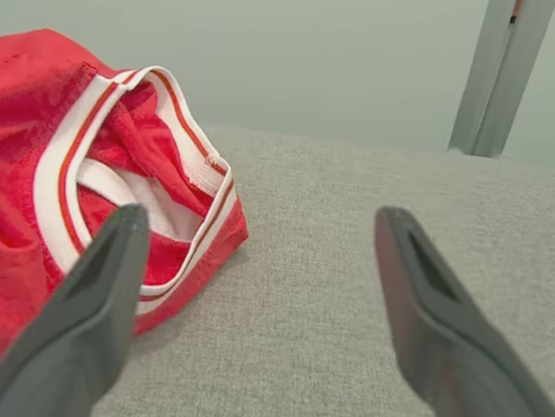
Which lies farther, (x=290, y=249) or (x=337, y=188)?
(x=337, y=188)

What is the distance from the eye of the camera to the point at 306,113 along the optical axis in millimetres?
776

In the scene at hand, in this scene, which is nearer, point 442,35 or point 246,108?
point 442,35

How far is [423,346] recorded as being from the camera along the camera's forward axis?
82mm

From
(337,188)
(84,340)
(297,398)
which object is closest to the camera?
(84,340)

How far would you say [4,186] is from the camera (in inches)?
9.17

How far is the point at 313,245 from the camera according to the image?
32.9cm

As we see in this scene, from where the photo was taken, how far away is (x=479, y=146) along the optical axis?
79.0 centimetres

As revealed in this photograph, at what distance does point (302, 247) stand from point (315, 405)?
0.107 m

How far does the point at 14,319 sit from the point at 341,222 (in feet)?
0.658

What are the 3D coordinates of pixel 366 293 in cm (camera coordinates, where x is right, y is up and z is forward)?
(4.6, -4.4, 30.0)

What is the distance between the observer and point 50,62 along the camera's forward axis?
0.257 m

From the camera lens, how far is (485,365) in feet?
0.242

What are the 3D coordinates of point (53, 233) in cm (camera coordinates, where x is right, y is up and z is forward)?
(-9.6, -1.0, 23.8)

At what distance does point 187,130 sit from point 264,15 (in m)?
0.449

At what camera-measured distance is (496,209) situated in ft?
1.283

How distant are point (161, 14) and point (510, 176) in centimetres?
48.0

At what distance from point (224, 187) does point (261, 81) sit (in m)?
0.499

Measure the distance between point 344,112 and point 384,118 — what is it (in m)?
0.054

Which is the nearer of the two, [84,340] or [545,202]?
[84,340]

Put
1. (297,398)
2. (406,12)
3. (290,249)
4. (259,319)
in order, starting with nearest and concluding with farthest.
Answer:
1. (297,398)
2. (259,319)
3. (290,249)
4. (406,12)

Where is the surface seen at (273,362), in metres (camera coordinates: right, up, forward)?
(-0.002, -0.068, 0.255)

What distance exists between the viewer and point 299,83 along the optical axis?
755mm
